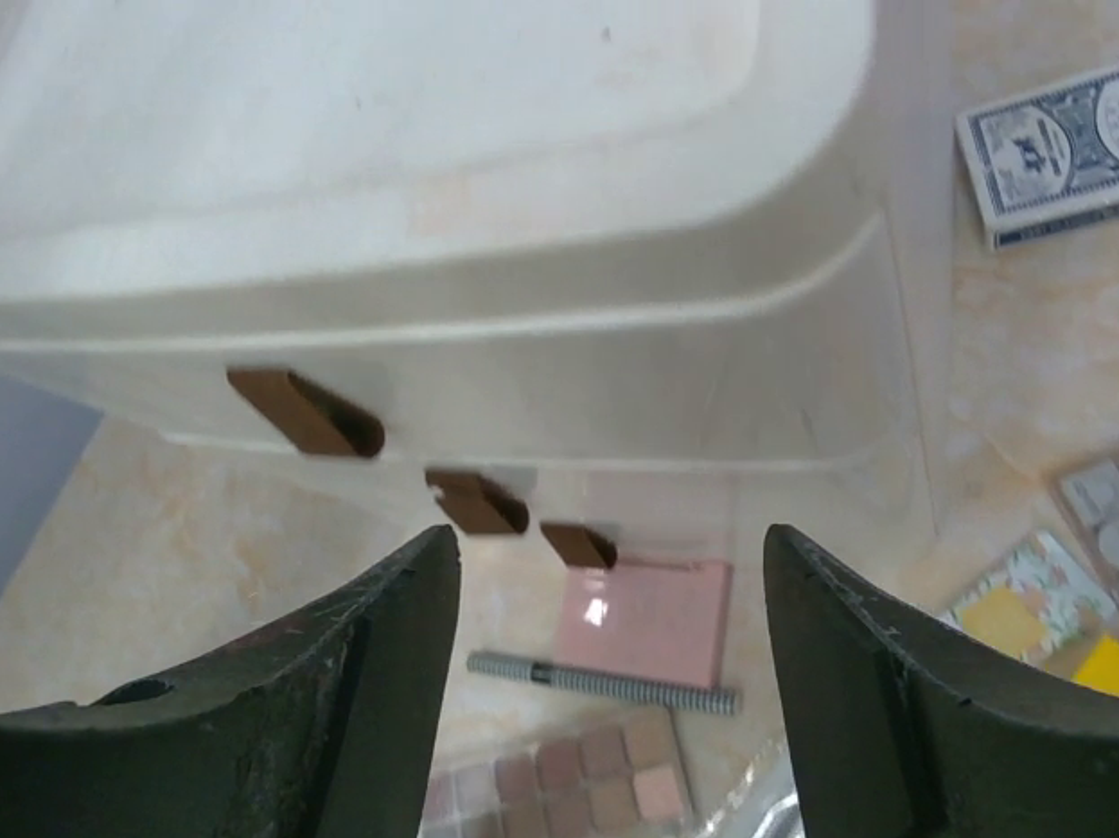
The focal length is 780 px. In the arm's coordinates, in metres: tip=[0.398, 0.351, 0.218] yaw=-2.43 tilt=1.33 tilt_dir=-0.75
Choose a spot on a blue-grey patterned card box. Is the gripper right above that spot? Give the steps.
Blue-grey patterned card box: pixel (1089, 151)
Where the gripper would land: (803, 677)
Offset right in the image ≈ 0.145 m
Offset up in the image ≈ 0.204 m
Image right, in the arm's axes = (cos(yaw), sin(yaw)) = (cos(-2.43), sin(-2.43)) = (-0.757, -0.653)
Image up, in the arm's axes = (-sin(yaw), cos(yaw)) = (0.653, -0.757)
Move = offset right × image right + offset up × image up = 0.145 × (-0.757, -0.653) + 0.204 × (0.653, -0.757) = (0.023, -0.249) m
Goal = tip + move = (0.398, 0.351) + (0.023, -0.249) = (0.421, 0.102) m
Length of the move = √(0.023² + (-0.249)²) = 0.250 m
Lined up (within 0.02 m)? 0.250 ≥ 0.02, so no
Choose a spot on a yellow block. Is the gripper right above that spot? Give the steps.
Yellow block: pixel (1116, 672)
Where the gripper would land: (803, 677)
Offset right in the image ≈ 0.107 m
Offset up in the image ≈ -0.008 m
Image right, in the arm's axes = (cos(yaw), sin(yaw)) = (cos(-2.43), sin(-2.43)) = (-0.757, -0.653)
Image up, in the arm's axes = (-sin(yaw), cos(yaw)) = (0.653, -0.757)
Move = offset right × image right + offset up × image up = 0.107 × (-0.757, -0.653) + (-0.008) × (0.653, -0.757) = (-0.086, -0.064) m
Goal = tip + move = (0.398, 0.351) + (-0.086, -0.064) = (0.312, 0.287) m
Length of the move = √((-0.086)² + (-0.064)²) = 0.107 m
Lined up (within 0.02 m)? 0.107 ≥ 0.02, so no
